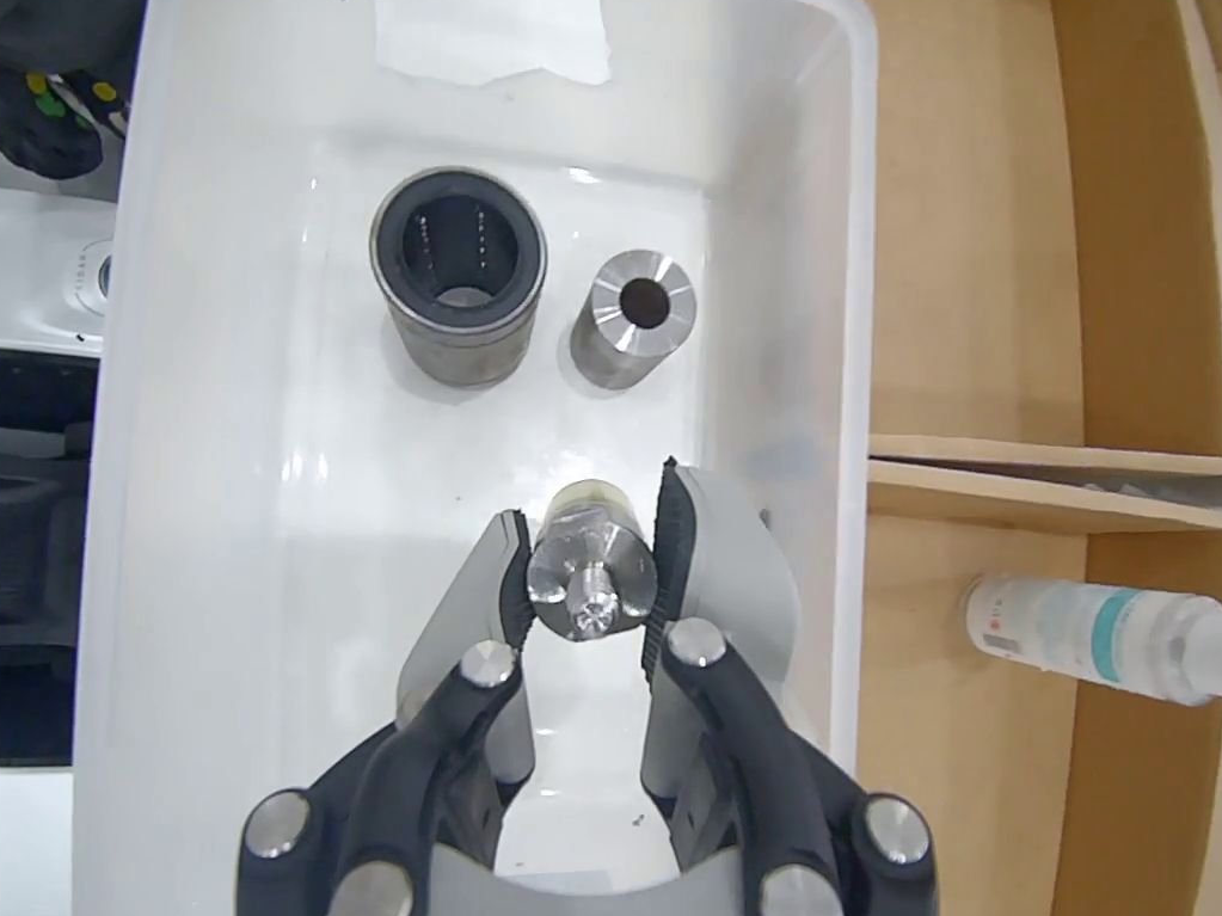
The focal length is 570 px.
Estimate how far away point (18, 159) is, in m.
0.601
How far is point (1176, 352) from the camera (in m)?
0.253
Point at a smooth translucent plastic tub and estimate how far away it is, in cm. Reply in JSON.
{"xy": [289, 496], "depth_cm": 21.9}
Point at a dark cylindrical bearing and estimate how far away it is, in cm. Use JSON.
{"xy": [459, 250], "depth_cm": 19.6}
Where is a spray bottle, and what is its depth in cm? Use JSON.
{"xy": [1160, 644], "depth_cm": 18.9}
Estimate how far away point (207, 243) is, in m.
0.165
